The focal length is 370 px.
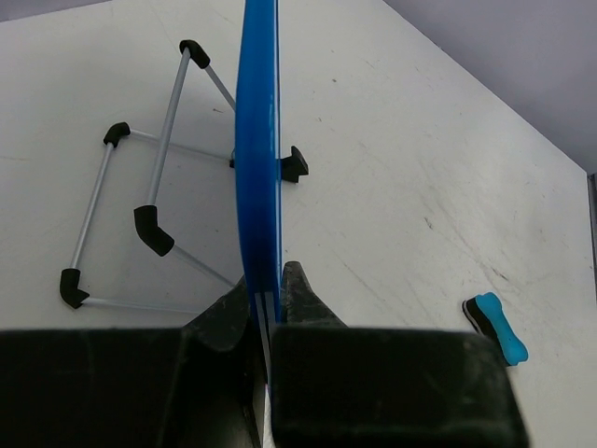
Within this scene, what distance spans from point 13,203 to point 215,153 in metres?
0.160

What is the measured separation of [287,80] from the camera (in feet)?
1.500

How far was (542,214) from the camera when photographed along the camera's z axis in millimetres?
575

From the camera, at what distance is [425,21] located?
786 mm

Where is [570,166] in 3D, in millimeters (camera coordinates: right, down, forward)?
(566, -124, 735)

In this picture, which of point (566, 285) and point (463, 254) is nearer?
point (463, 254)

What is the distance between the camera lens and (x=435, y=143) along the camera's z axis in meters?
0.538

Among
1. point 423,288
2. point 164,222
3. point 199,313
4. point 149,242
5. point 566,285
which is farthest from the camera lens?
point 566,285

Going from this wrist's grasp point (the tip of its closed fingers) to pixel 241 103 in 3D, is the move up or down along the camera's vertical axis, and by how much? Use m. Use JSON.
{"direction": "up", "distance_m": 0.035}

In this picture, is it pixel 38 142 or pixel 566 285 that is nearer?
pixel 38 142

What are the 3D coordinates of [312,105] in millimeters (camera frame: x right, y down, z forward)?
(26, -152, 453)

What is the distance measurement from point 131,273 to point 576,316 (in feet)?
1.744

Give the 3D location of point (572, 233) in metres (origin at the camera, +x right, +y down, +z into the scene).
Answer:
(0.453, 0.010, 0.584)

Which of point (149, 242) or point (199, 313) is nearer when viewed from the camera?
point (149, 242)

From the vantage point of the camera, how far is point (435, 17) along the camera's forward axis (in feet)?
2.542

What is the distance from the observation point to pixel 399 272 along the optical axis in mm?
370

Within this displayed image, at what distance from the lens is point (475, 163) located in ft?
1.842

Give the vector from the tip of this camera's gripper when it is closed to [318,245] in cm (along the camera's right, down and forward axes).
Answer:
(3.1, -0.1, 19.3)

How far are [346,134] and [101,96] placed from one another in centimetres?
27.1

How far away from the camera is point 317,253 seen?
0.336 metres

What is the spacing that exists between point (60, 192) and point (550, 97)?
2.962 ft

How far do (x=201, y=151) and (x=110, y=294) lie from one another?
152 mm

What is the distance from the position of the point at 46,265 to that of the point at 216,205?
0.131 m

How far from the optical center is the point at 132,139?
1.022 feet

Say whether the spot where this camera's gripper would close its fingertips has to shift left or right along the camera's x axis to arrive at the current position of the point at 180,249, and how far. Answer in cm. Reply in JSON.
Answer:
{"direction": "left", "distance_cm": 7.9}

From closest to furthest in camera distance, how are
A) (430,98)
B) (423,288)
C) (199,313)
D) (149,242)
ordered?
(149,242), (199,313), (423,288), (430,98)

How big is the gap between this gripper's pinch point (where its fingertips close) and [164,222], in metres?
0.166
